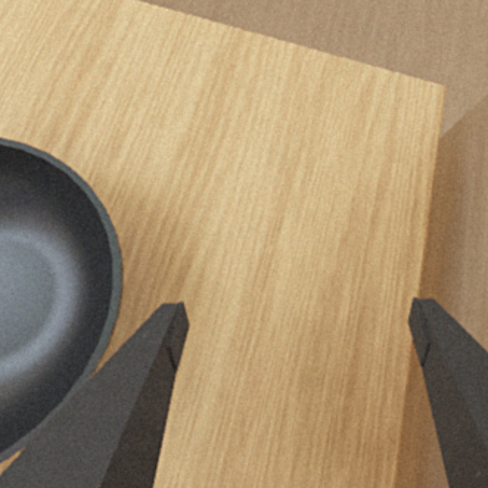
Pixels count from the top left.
Q: Is pixel (165,260) less than 0.04 m away from the gripper tips or not? Yes or no?
A: No
Q: How far is the fingertip position from pixel (263,258) (metres)? Answer in a sentence.
A: The gap is 0.073 m.
